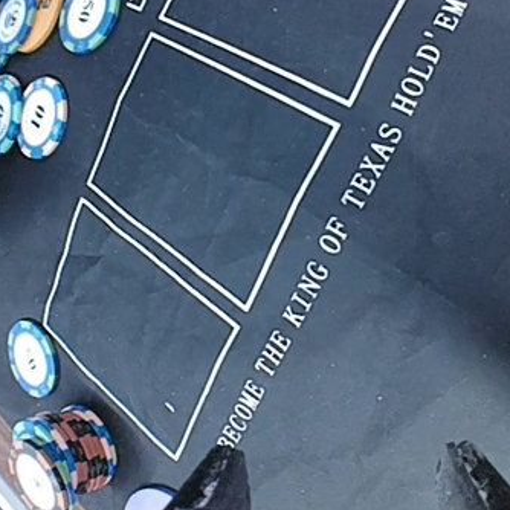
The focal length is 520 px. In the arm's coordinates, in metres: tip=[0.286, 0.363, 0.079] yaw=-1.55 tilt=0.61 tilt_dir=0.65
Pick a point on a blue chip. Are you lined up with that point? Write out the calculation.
Blue chip: pixel (32, 359)
Spot straight below the gripper: (418, 385)
Offset right in the picture ≈ -0.189 m
Offset up in the picture ≈ -0.016 m (measured parallel to the ground, though from here the point appears above the landing spot)
Picture right, in the arm's axes = (cos(yaw), sin(yaw)) = (cos(-1.55), sin(-1.55)) = (0.021, -1.000)
Picture up, in the arm's axes = (-sin(yaw), cos(yaw)) = (1.000, 0.021)
Move = offset right * picture right + offset up * picture up = -0.189 * (0.021, -1.000) + (-0.016) * (1.000, 0.021) = (-0.020, 0.189) m
Goal = tip + move = (0.286, 0.363) + (-0.020, 0.189) = (0.266, 0.552) m
Length of the move = sqrt((-0.020)^2 + 0.189^2) = 0.190 m
Lined up (within 0.02 m)? 0.190 >= 0.02, so no
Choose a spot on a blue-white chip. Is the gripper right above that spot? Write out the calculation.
Blue-white chip: pixel (46, 103)
Spot straight below the gripper: (418, 385)
Offset right in the picture ≈ -0.172 m
Offset up in the picture ≈ 0.109 m
Picture right, in the arm's axes = (cos(yaw), sin(yaw)) = (cos(-1.55), sin(-1.55)) = (0.021, -1.000)
Picture up, in the arm's axes = (-sin(yaw), cos(yaw)) = (1.000, 0.021)
Move = offset right * picture right + offset up * picture up = -0.172 * (0.021, -1.000) + 0.109 * (1.000, 0.021) = (0.105, 0.174) m
Goal = tip + move = (0.286, 0.363) + (0.105, 0.174) = (0.391, 0.537) m
Length of the move = sqrt(0.105^2 + 0.174^2) = 0.203 m
Lined up (within 0.02 m)? 0.203 >= 0.02, so no
